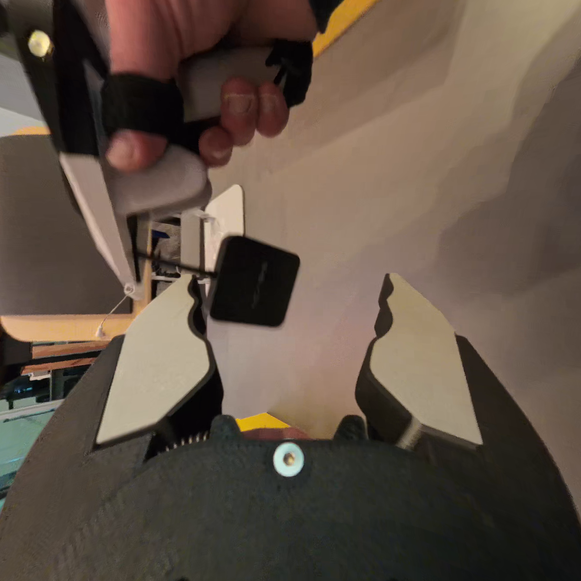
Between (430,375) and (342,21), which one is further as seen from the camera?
(342,21)

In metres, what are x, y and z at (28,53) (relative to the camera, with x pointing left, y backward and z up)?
(0.097, -0.090, 0.088)

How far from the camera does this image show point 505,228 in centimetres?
18.6

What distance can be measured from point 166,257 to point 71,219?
107.38 inches

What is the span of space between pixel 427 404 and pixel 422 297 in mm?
50

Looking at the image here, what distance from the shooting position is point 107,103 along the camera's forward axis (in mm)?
104

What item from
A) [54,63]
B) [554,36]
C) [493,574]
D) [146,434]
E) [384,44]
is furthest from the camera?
[384,44]

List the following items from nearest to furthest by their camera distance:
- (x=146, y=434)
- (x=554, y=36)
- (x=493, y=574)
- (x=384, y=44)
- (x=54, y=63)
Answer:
(x=493, y=574) → (x=146, y=434) → (x=54, y=63) → (x=554, y=36) → (x=384, y=44)

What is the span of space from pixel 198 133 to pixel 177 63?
31mm

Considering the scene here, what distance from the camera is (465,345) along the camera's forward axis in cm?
7.9

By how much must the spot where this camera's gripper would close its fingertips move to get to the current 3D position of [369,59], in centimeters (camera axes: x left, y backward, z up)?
(-8.6, -12.6, 24.4)

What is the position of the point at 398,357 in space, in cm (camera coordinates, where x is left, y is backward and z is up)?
(-3.3, -7.5, -2.1)

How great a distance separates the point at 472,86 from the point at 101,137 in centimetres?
27.1

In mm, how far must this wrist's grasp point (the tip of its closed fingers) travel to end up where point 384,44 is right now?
290

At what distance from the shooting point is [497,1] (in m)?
0.189

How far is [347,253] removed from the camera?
0.951 ft

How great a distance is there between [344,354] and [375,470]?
0.253 m

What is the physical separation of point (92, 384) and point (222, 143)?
0.426ft

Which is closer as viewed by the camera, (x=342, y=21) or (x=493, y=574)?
(x=493, y=574)

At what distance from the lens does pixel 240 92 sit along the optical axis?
12.5 centimetres

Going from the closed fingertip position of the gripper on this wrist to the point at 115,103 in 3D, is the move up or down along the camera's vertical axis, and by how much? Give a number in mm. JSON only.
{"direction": "up", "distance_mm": 69}

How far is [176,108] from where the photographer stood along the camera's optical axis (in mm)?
116

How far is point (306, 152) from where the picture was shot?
0.339m

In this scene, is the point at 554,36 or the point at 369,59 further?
the point at 369,59

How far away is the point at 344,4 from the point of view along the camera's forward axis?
0.257m

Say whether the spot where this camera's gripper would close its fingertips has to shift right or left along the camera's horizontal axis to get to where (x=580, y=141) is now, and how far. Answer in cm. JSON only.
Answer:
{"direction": "right", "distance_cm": 18.9}

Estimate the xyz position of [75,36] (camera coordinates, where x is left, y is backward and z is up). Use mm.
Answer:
(87, -98, 102)
